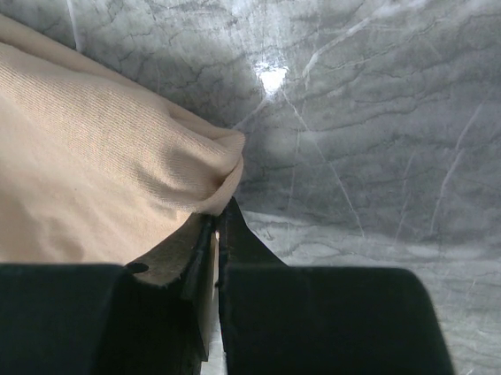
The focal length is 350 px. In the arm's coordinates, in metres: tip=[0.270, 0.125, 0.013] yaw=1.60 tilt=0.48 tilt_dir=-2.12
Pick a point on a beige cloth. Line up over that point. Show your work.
Beige cloth: pixel (70, 164)
Spot straight below the gripper: (224, 196)
Offset right in the image: about -0.068 m
Offset up in the image: about 0.010 m
Image right, in the arm's axes = (cos(yaw), sin(yaw)) = (cos(1.60), sin(1.60)) = (-0.029, 1.000)
Image up, in the arm's axes = (-sin(yaw), cos(yaw)) = (-1.000, -0.029)
Move = offset right * image right + offset up * image up = -0.068 * (-0.029, 1.000) + 0.010 * (-1.000, -0.029) = (-0.008, -0.068) m
New position = tip + move = (0.270, 0.125) + (-0.008, -0.068) = (0.262, 0.057) m
Length of the move = sqrt((-0.008)^2 + (-0.068)^2) = 0.068 m
Lined up to begin with (within 0.02 m)? 0.068 >= 0.02, so no
